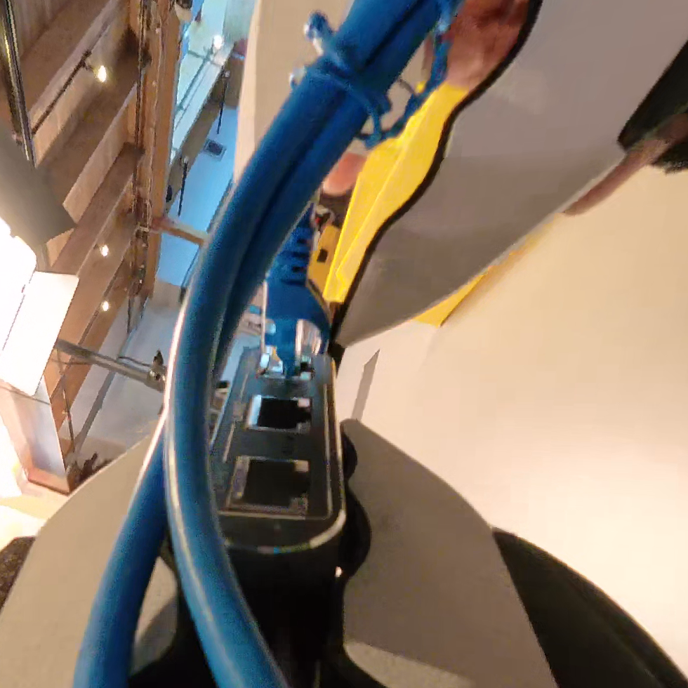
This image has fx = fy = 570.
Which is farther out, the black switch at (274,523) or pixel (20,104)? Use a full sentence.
Of the black switch at (274,523) and pixel (20,104), the one with the larger depth is pixel (20,104).

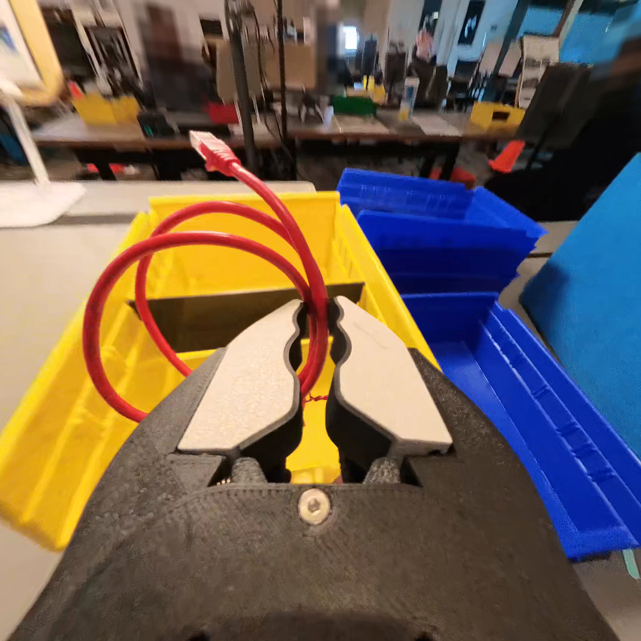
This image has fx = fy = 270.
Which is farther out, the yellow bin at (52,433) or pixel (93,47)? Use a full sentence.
Of the yellow bin at (52,433) and pixel (93,47), the one with the larger depth is pixel (93,47).

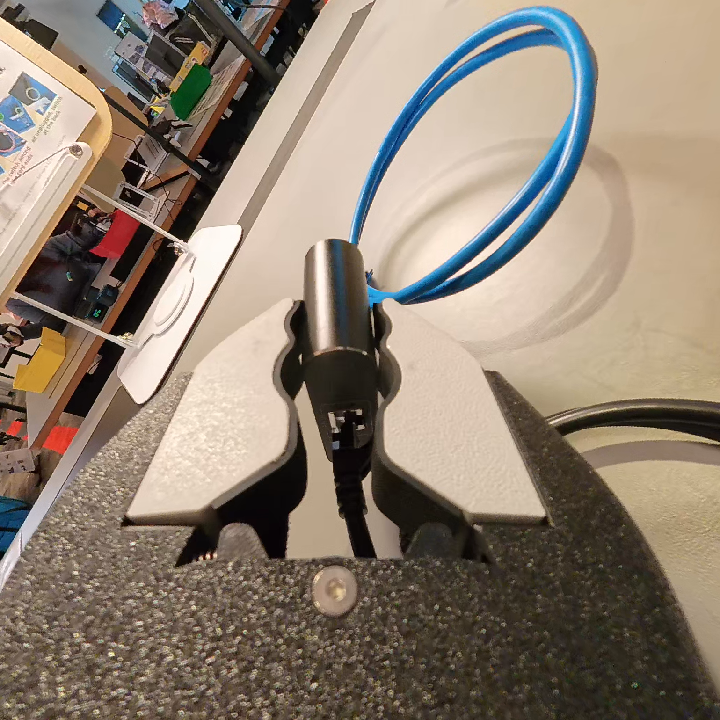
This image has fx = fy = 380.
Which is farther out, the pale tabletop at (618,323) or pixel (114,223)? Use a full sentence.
Of the pale tabletop at (618,323) and pixel (114,223), the one with the larger depth is pixel (114,223).

